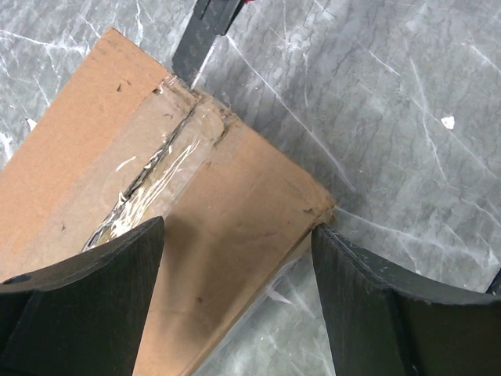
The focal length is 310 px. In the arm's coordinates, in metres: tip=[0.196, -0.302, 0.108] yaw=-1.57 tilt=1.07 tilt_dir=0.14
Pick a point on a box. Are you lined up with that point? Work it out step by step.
Box: pixel (129, 148)
Spot straight below the gripper: (237, 226)
Error right in the picture ≈ -0.057 m
Error up in the picture ≈ 0.040 m
Picture right, in the arm's axes = (cos(yaw), sin(yaw)) = (cos(-1.57), sin(-1.57)) = (0.001, -1.000)
Picture up, in the arm's axes = (-sin(yaw), cos(yaw)) = (1.000, 0.001)
Move = error right × picture right + error up × picture up = -0.057 × (0.001, -1.000) + 0.040 × (1.000, 0.001) = (0.040, 0.057) m
Target = tip + move = (0.196, -0.302) + (0.040, 0.057) = (0.236, -0.245) m
Length of the move = √(0.040² + 0.057²) = 0.070 m
Lined up (within 0.02 m)? 0.070 ≥ 0.02, so no
